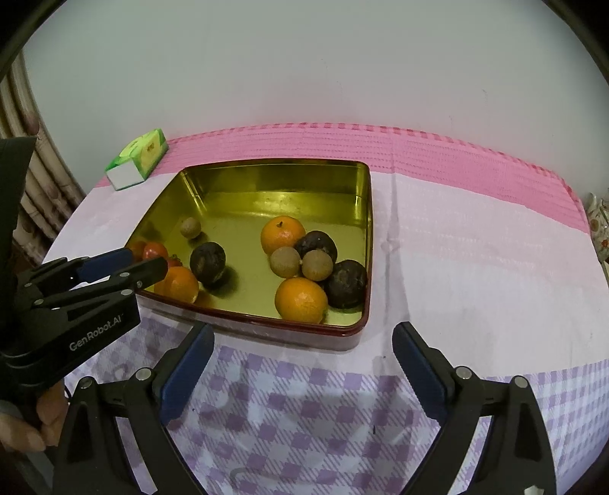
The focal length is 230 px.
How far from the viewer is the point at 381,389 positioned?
145 mm

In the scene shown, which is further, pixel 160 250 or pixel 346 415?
pixel 160 250

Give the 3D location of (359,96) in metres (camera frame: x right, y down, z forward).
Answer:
(0.099, -0.288, 0.333)

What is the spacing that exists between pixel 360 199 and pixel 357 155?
113 mm

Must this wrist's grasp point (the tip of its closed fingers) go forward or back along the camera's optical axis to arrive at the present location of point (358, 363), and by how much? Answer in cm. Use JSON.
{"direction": "forward", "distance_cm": 3.1}

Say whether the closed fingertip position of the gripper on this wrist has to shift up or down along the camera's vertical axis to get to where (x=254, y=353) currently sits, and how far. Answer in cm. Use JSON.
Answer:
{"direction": "down", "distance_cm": 3.8}

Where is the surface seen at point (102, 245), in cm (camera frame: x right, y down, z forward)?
(-32.5, -2.2, 27.6)

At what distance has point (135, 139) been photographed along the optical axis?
37.7 centimetres

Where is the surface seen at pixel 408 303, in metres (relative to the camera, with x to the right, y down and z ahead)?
(0.088, 0.037, 0.179)

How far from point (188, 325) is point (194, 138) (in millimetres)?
439

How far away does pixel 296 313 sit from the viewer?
16.0 centimetres

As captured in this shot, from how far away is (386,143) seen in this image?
33.3 cm

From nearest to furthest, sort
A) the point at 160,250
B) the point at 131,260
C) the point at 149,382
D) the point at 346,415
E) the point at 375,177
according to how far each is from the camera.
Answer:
the point at 149,382 → the point at 346,415 → the point at 131,260 → the point at 160,250 → the point at 375,177

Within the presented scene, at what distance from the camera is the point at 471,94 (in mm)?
254

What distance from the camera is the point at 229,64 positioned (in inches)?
12.40

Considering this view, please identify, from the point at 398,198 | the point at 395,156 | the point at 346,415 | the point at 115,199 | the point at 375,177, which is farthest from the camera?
the point at 115,199

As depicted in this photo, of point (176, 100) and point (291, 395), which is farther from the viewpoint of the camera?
point (176, 100)

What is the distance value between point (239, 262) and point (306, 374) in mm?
124

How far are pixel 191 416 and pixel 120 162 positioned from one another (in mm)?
449

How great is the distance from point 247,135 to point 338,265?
1.151 ft

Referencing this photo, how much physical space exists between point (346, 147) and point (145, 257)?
0.32 meters

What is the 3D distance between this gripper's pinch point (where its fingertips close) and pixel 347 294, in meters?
0.05

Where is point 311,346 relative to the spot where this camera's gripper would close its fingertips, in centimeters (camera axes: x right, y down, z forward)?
(0.5, 3.0, 3.9)

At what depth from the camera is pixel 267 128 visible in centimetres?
40.1

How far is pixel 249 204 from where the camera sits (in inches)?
10.83

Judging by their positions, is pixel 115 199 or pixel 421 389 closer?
pixel 421 389

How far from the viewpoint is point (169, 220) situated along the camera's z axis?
258 mm
